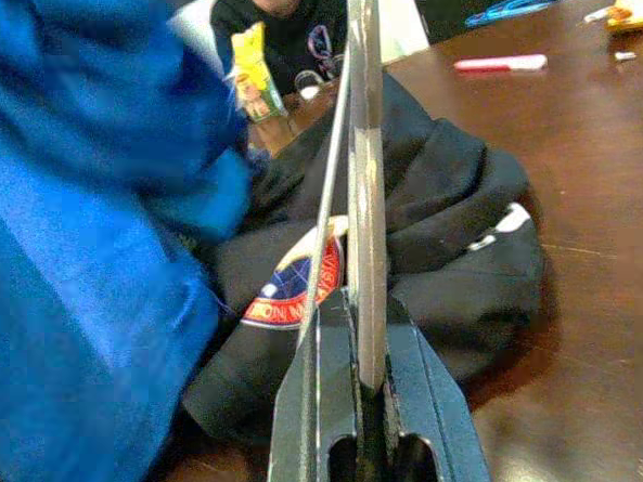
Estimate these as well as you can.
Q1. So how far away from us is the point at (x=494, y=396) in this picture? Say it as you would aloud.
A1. Seventeen centimetres

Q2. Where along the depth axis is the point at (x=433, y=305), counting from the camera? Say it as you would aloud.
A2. Eighteen centimetres

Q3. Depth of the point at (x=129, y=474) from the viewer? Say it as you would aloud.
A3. Nineteen centimetres

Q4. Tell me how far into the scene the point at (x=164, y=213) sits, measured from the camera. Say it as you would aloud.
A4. Twenty-three centimetres

